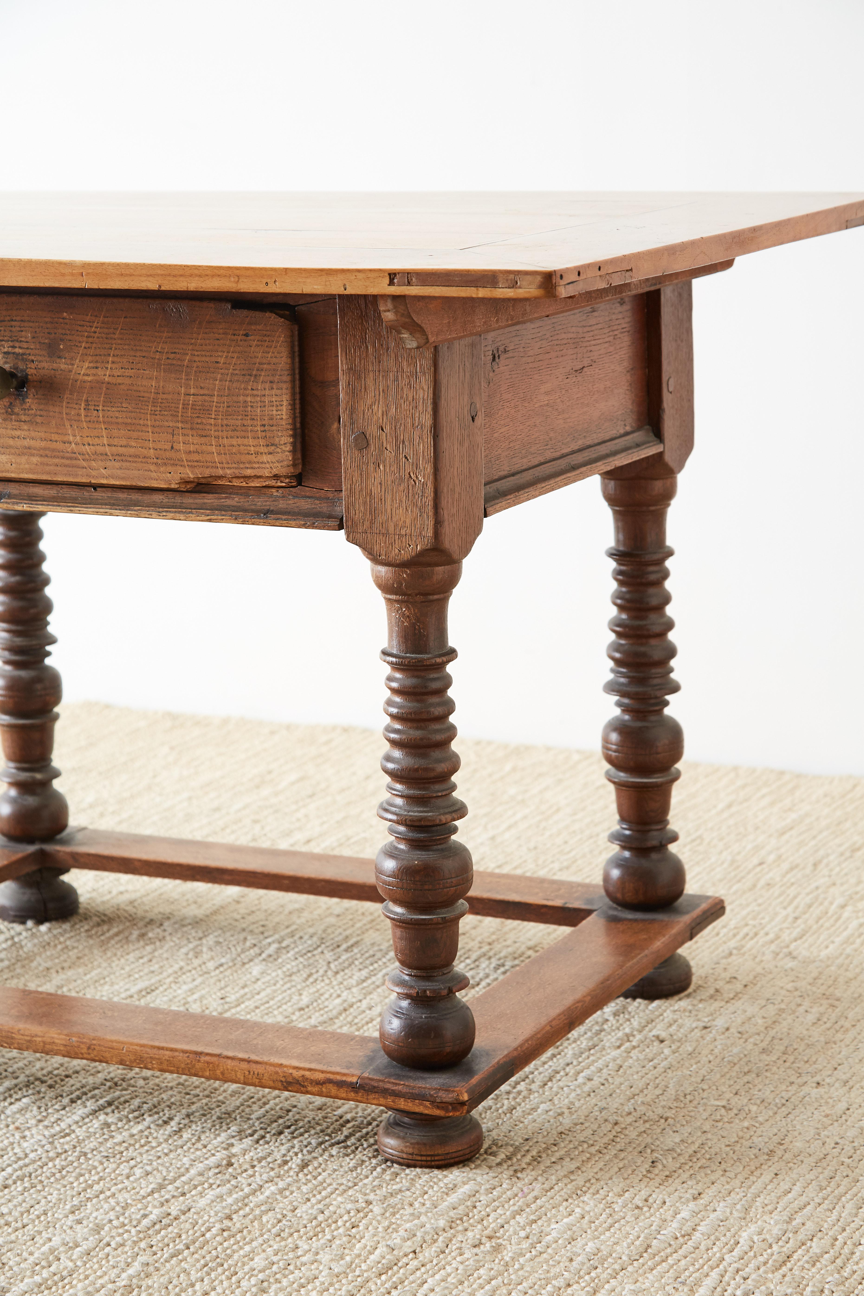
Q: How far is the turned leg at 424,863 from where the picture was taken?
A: The camera is separated from the turned leg at 424,863 by 7.3 ft.
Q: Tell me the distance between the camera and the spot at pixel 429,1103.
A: The depth of the spot at pixel 429,1103 is 7.3 ft.
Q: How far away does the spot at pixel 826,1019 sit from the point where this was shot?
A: Relative to the camera, the spot at pixel 826,1019 sits at a depth of 8.5 ft.
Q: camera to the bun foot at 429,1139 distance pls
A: The range from the camera to the bun foot at 429,1139 is 7.5 ft.
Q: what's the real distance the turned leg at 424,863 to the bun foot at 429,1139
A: Going straight from the turned leg at 424,863 to the bun foot at 429,1139 covers 0.8 ft.
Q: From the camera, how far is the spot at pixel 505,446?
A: By my estimate, the spot at pixel 505,446 is 7.3 ft from the camera.
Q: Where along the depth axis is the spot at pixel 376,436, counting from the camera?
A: The estimated depth of the spot at pixel 376,436 from the camera is 6.9 ft.
